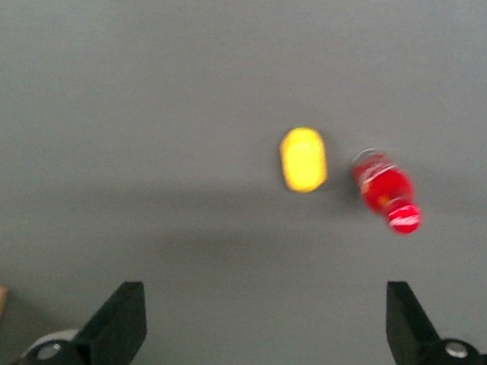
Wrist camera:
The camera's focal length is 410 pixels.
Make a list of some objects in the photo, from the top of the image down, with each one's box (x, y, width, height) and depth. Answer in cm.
yellow block: [280, 127, 48, 66]; 48.7 cm
red bottle: [353, 150, 69, 84]; 38.7 cm

